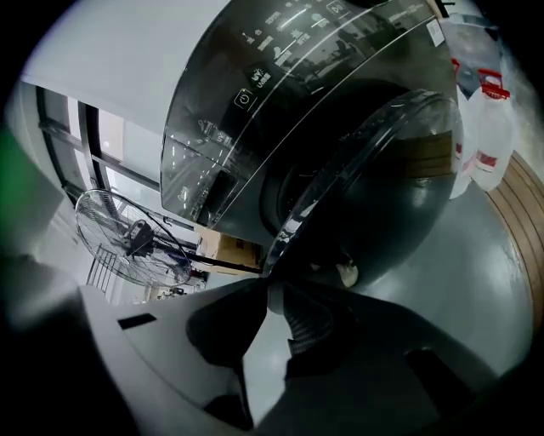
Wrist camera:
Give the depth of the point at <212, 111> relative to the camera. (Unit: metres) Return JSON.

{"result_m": 0.105}

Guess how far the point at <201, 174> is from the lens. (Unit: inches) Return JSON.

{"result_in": 6.8}

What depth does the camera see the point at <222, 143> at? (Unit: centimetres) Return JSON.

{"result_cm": 13.5}

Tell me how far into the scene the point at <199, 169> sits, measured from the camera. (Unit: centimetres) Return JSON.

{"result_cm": 16.4}

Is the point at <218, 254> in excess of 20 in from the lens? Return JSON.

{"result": true}

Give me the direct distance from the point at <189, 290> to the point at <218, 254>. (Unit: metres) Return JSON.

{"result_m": 3.974}

